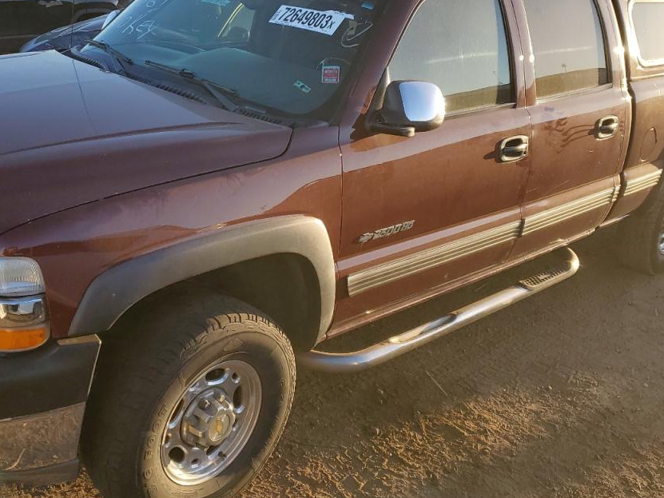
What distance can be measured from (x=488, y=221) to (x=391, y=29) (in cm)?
106

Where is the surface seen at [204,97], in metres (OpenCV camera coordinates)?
(-0.50, -0.60, 3.02)

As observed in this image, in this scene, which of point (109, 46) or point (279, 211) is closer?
point (279, 211)

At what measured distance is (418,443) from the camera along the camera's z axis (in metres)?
3.46

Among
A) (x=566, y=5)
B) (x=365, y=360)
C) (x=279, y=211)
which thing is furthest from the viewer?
(x=566, y=5)

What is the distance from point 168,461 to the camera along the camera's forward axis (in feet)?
8.80

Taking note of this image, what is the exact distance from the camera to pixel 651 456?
11.9 ft

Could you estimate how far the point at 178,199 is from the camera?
93.7 inches

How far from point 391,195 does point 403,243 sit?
0.87 ft

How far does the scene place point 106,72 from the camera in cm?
326

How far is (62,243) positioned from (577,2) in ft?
9.88

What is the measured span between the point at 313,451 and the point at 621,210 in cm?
254

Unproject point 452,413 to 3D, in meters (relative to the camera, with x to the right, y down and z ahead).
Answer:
(0.56, 0.76, 3.71)

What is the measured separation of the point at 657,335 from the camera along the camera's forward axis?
4.76 m

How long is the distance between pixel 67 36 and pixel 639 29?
4889 millimetres

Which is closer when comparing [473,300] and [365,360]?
[365,360]

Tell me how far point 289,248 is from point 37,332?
90 centimetres

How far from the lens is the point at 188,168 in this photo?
2.46 metres

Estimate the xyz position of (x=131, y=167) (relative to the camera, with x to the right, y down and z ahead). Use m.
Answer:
(-0.63, -0.25, 2.38)

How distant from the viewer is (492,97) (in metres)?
3.49

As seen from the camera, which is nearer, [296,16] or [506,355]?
[296,16]

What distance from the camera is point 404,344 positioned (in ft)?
11.0

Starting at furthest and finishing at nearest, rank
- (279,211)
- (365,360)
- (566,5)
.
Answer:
(566,5)
(365,360)
(279,211)
